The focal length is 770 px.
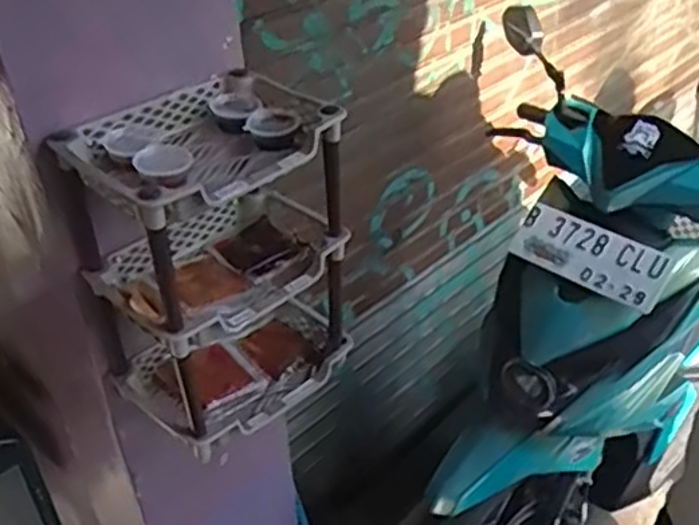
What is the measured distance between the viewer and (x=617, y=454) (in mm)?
1423

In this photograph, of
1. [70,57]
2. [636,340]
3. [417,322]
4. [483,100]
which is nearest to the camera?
[70,57]

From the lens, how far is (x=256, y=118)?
808 mm

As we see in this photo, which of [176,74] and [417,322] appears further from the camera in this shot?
[417,322]

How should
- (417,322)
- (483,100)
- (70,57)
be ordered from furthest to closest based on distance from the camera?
(417,322) > (483,100) > (70,57)

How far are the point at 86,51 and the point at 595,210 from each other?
34.21 inches

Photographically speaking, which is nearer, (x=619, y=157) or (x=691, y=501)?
(x=691, y=501)

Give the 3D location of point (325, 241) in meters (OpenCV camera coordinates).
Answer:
(-0.027, -0.024, 0.857)

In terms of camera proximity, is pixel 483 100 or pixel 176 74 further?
pixel 483 100

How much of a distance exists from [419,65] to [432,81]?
0.176 feet

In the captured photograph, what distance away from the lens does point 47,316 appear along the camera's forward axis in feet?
4.52

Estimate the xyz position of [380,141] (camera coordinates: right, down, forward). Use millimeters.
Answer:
(59, -232, 1478)

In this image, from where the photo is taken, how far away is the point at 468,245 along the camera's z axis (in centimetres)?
181.3

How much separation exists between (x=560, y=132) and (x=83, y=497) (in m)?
1.25

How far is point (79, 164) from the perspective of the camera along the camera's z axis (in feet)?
2.38

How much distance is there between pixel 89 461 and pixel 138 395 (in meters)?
0.81

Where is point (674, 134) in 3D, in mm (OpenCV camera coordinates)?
(502, -197, 1184)

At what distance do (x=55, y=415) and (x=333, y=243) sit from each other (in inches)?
33.92

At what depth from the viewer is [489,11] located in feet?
4.86

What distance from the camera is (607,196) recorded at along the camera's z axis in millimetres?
1220

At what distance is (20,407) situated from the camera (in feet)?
4.69

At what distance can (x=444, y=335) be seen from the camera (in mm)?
1920

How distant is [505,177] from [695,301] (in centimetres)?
67.7
